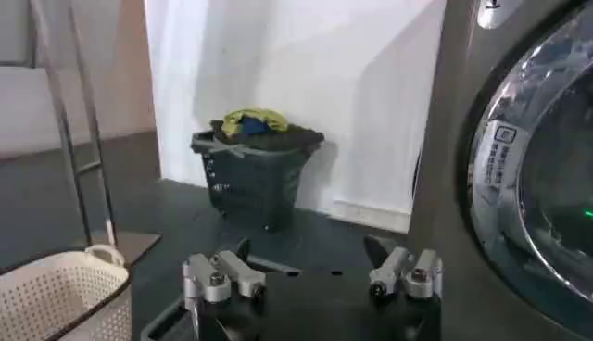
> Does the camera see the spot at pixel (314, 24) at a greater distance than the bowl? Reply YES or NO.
I don't see any bowl in this image.
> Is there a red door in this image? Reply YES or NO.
NO
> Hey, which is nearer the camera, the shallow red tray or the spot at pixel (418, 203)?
I don't see any shallow red tray in this image.
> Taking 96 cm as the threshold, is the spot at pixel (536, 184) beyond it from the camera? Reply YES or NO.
NO
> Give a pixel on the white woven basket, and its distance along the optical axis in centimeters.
(56, 297), 67 cm
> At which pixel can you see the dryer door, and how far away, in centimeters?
(519, 185), 44 cm
